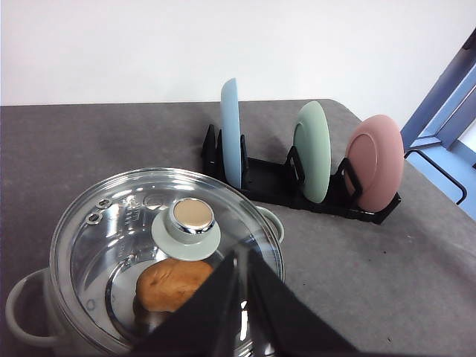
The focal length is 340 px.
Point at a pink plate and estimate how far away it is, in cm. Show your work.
Position in the image: (374, 160)
Edge pixels: (374, 116), (374, 212)
Size in pixels = 212 - 116 = 96 px
Actual size ≈ 19.2 cm
Distance from the camera = focal length * actual size / size in pixels = 340 * 19.2 / 96 = 68.0 cm
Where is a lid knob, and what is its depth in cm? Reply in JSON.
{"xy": [193, 223], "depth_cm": 32.4}
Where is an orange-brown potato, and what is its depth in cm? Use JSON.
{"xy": [172, 285], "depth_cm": 37.9}
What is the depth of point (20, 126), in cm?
61.0
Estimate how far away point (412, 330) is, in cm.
55.8
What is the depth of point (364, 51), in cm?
107.6
